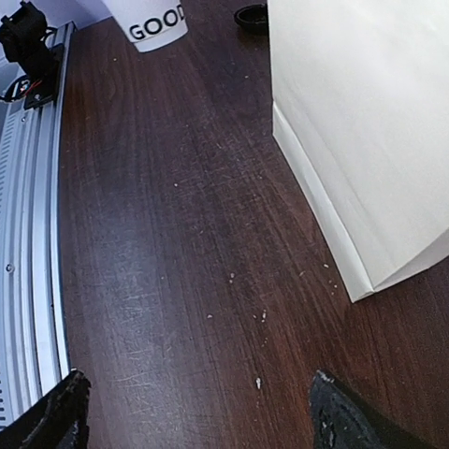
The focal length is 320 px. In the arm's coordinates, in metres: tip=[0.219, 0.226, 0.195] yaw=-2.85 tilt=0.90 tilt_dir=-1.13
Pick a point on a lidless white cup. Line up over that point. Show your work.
Lidless white cup: pixel (151, 23)
Going straight down, the gripper lands at: (239, 379)
Error right in the picture ~ -0.050 m
Error up in the picture ~ 0.306 m
Picture right, in the arm's axes = (cos(yaw), sin(yaw)) = (cos(-2.85), sin(-2.85)) = (-0.958, -0.287)
Picture up, in the arm's axes = (-sin(yaw), cos(yaw)) = (0.287, -0.958)
Move = error right * picture right + error up * picture up = -0.050 * (-0.958, -0.287) + 0.306 * (0.287, -0.958) = (0.136, -0.279) m
Target = tip + move = (0.219, 0.226) + (0.136, -0.279) = (0.355, -0.053) m
Length of the move = sqrt(0.136**2 + (-0.279)**2) = 0.310 m
Already lined up (within 0.02 m)? 0.310 >= 0.02, so no
